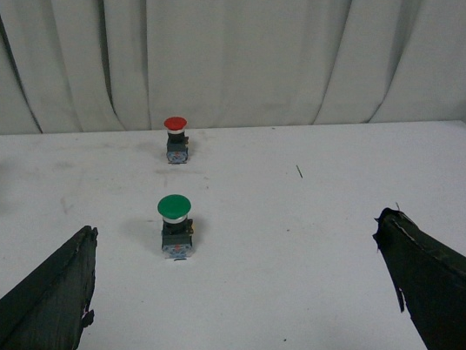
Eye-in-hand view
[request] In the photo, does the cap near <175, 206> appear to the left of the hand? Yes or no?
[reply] Yes.
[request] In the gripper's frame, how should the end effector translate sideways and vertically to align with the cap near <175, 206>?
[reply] Left: 0.032m / down: 0.180m.
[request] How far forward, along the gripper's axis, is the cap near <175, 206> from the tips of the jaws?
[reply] 0.228m.
